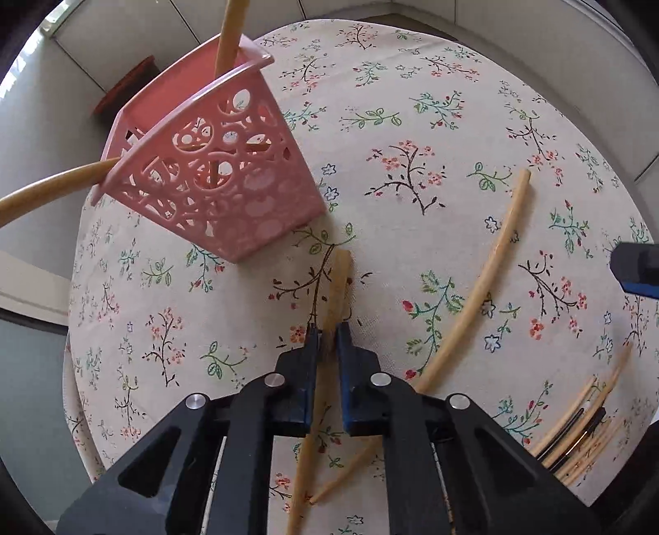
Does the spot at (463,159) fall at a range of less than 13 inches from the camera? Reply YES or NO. YES
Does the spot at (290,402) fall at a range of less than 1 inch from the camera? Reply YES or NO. NO
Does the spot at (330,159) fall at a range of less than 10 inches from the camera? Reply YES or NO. YES
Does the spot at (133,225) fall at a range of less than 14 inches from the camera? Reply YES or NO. YES
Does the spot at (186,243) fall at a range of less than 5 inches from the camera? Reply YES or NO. NO
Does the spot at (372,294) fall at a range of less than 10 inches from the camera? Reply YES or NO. YES
